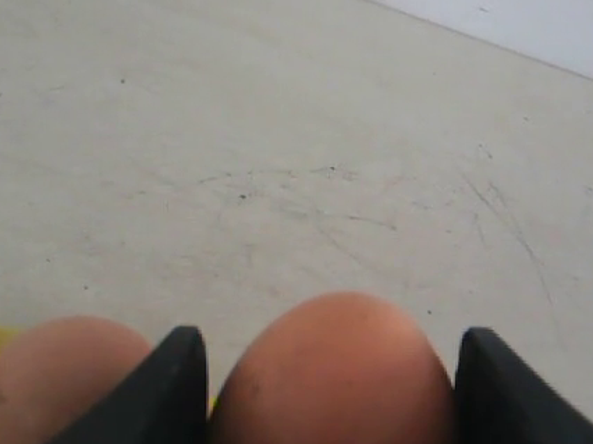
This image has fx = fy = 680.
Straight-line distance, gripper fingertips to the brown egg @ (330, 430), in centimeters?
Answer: 2.4 cm
